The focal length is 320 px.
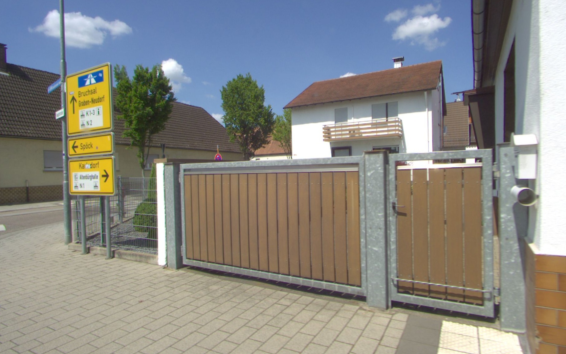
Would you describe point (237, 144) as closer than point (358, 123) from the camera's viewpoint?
No

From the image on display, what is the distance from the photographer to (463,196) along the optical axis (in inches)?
121

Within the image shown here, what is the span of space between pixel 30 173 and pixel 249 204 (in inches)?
845

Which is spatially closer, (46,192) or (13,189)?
(13,189)

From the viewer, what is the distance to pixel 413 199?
330 centimetres

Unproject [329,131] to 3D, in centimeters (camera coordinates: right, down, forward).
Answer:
(326, -303, 2239)

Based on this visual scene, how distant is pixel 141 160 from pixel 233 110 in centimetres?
1184

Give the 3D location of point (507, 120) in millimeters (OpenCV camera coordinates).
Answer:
(3511, -847, 5020)

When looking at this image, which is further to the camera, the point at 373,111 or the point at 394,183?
the point at 373,111

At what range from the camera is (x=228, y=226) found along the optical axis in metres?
4.54

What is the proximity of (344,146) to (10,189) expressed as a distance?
20.9m

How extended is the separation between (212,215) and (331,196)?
1.91 meters

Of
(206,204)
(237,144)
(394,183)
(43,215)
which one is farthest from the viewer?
(237,144)

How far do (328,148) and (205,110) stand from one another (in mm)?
19640

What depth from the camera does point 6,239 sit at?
7771 millimetres

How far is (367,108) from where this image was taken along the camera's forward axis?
22340mm

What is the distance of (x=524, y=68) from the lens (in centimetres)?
309

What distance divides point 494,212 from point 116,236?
732 centimetres

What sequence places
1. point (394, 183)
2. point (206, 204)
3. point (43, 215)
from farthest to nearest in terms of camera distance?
1. point (43, 215)
2. point (206, 204)
3. point (394, 183)

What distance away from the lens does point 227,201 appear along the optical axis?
4.55 metres

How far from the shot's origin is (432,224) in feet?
10.5

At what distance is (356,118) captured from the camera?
22735 mm

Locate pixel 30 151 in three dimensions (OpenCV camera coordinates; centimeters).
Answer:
(-1543, -151, 1978)
